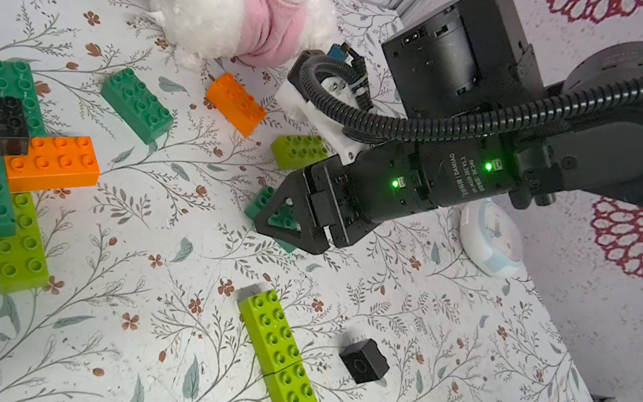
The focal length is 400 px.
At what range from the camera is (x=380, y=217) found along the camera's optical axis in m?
0.334

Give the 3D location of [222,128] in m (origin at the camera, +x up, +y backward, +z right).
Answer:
(0.074, -0.436, -0.112)

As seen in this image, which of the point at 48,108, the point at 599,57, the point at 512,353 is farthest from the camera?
the point at 512,353

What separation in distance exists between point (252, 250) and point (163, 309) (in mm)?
110

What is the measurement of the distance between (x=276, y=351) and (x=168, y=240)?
132mm

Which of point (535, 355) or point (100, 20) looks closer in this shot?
point (100, 20)

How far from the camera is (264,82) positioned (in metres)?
0.516

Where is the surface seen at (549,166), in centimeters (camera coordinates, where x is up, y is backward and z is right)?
(1.7, -27.1, 12.9)

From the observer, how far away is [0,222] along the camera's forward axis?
0.227m

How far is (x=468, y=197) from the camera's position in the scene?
30.1cm

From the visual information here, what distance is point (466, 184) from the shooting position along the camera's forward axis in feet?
0.974

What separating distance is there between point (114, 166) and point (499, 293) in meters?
0.552

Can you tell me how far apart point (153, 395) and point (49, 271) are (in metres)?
0.119

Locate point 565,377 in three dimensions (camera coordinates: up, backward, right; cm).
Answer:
(-24.3, -63.9, 34.3)

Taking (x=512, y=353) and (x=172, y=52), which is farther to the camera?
(x=512, y=353)

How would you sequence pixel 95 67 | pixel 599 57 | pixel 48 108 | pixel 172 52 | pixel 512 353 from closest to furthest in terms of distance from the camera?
pixel 599 57 → pixel 48 108 → pixel 95 67 → pixel 172 52 → pixel 512 353

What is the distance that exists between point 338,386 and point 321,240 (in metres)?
0.144

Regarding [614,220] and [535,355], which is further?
[614,220]

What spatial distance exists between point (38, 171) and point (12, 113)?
0.130 feet

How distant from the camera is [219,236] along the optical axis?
14.67 inches

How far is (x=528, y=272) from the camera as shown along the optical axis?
2.548 ft

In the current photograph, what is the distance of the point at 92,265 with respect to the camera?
0.936 feet

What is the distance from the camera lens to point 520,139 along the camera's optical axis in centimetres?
27.8
